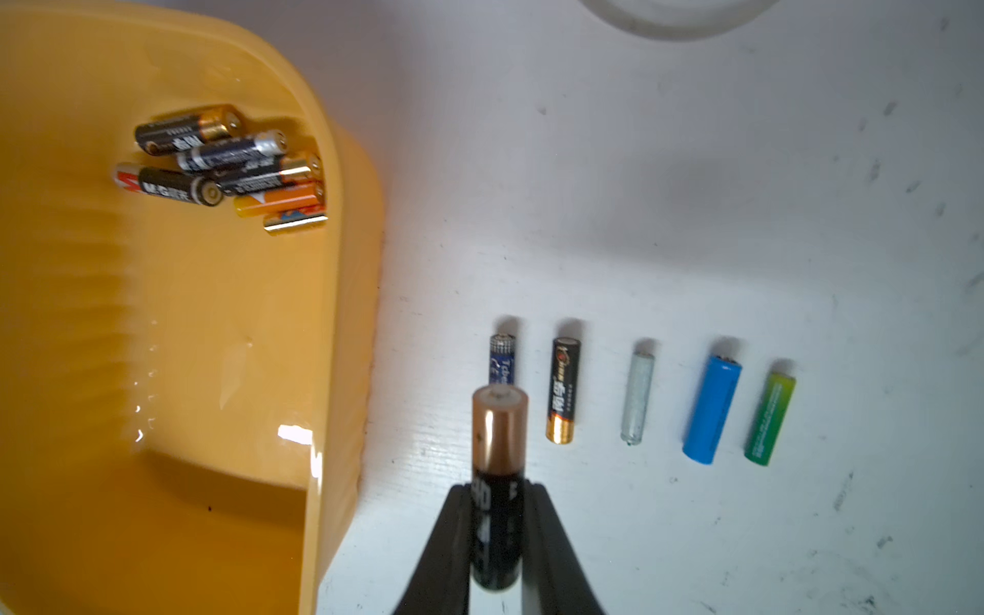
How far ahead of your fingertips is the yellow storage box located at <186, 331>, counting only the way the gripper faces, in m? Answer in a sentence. In the pointing direction, the distance still to close between the jaws and the yellow storage box located at <186, 331> is 0.101 m.
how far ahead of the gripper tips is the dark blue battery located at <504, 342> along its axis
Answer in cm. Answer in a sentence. The fingertips would come level with the dark blue battery located at <504, 342> after a forward move of 8.2 cm.
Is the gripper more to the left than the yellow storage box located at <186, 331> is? No.
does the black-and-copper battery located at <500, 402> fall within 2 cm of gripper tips No.
